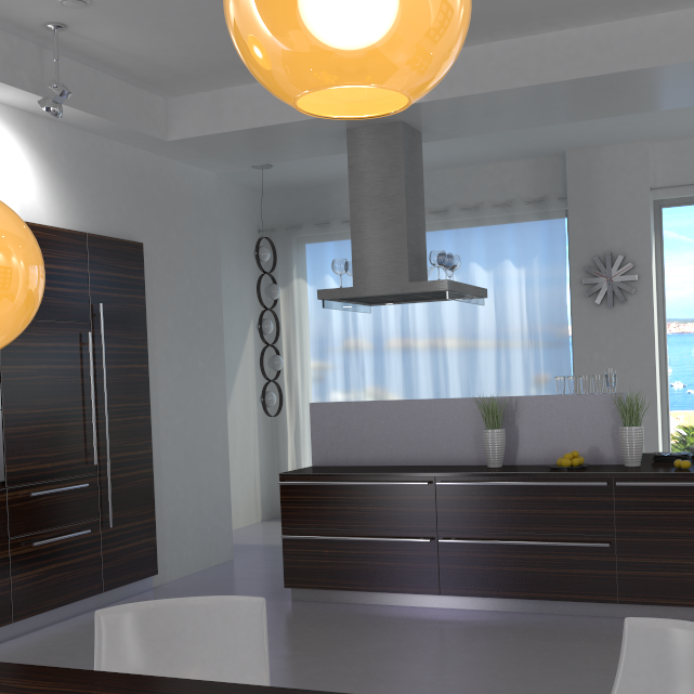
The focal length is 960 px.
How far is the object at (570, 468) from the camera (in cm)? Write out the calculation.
Edge pixels: (548, 467), (587, 468)
Physical size ≈ 23.6 cm
Size in the image = sqrt((587 - 548)^2 + (468 - 467)^2) = 39 px
Distance from the camera = focal length * physical size / size in the image = 960 * 23.6 / 39 = 580.9 cm
